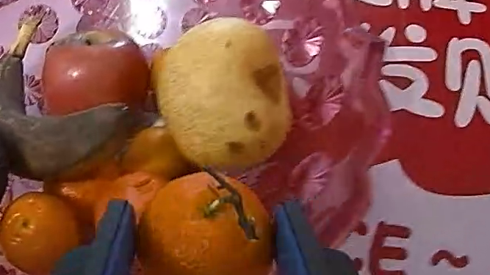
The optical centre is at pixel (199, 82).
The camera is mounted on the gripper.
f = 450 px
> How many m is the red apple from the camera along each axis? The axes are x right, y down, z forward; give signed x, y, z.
-0.064, -0.015, 0.246
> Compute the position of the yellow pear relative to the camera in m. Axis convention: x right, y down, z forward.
0.007, -0.004, 0.189
